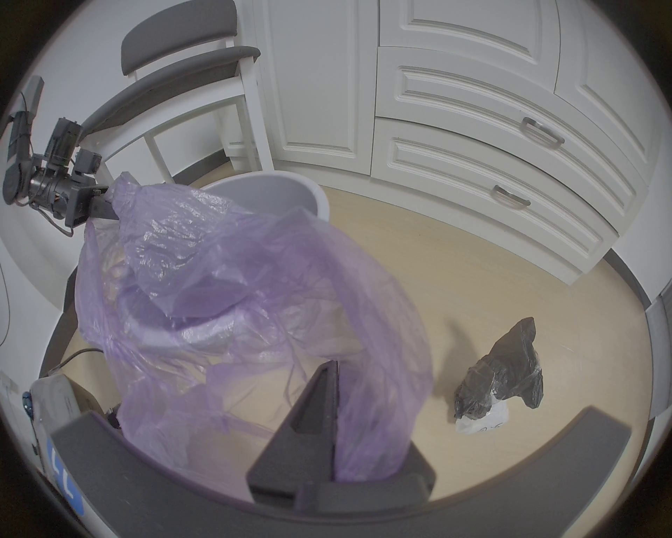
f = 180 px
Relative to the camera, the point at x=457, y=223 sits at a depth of 0.487 metres.
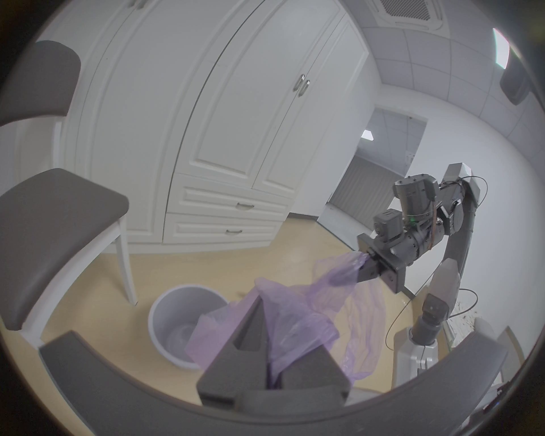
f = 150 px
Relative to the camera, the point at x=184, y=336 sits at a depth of 0.394 metres.
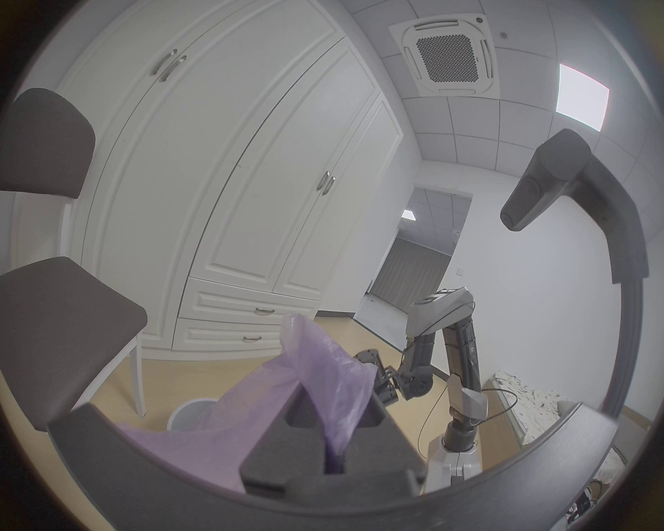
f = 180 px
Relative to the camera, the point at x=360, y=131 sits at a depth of 0.833 metres.
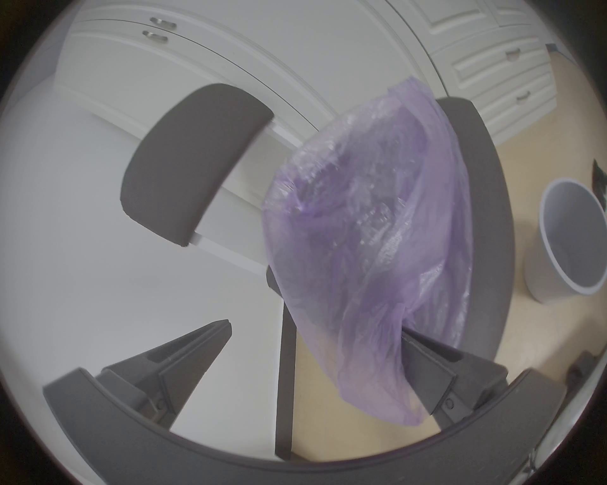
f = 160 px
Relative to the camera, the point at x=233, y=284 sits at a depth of 0.687 metres.
